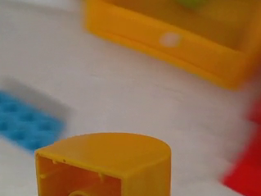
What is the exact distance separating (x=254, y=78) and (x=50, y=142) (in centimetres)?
16.2

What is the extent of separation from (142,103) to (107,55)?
0.050 metres

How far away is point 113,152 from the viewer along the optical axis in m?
0.086

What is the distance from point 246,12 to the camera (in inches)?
10.19

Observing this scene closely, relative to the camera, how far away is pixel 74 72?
267 millimetres

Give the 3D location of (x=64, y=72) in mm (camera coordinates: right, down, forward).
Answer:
(-56, -21, 267)

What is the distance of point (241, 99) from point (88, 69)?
0.122 m

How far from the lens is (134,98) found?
259 millimetres

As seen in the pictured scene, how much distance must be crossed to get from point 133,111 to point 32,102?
0.086 meters

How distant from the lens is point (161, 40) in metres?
0.225

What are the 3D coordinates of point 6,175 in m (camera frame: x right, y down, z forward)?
(-0.102, 0.065, 0.258)

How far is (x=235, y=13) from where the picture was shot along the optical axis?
26.0cm

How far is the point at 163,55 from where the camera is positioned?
23.0cm

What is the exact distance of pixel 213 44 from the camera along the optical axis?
215 millimetres

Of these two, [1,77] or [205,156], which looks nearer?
[205,156]

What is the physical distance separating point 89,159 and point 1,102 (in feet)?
0.627

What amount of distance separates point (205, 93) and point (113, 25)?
8.9cm

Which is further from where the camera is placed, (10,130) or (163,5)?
(163,5)

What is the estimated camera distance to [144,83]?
26.0cm

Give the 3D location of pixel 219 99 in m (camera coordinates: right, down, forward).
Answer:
(0.068, 0.001, 0.253)

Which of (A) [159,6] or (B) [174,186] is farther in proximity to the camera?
(A) [159,6]
